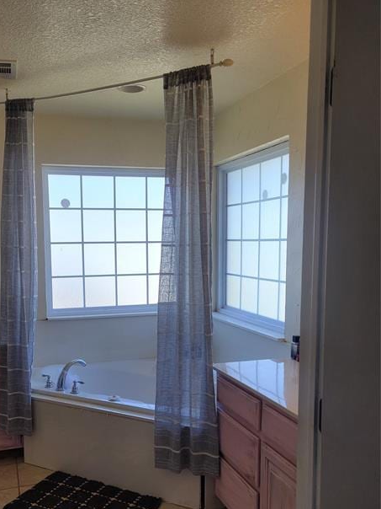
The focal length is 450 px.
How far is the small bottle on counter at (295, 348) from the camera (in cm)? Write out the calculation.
Edges: (295, 335), (294, 361)
Real size ≈ 13.1 cm
Size in the image = √((295 - 294)² + (361 - 335)²) = 26 px
Distance from the camera = focal length × real size / size in the image = 450 × 13.1 / 26 = 226.7 cm
